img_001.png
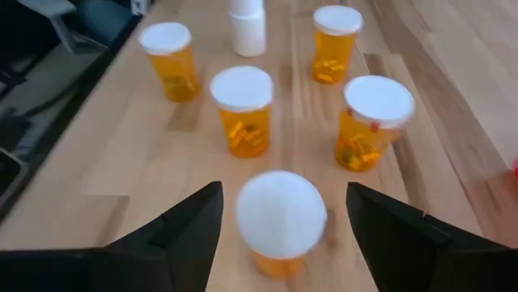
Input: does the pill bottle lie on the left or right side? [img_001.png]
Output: right
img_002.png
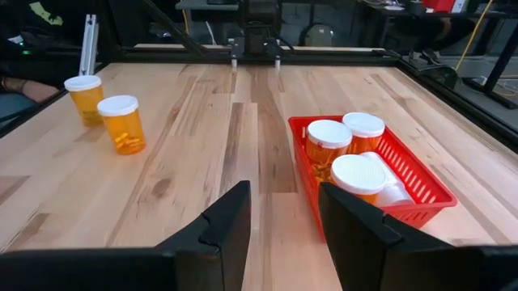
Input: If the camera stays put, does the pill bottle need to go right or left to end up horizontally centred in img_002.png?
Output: right
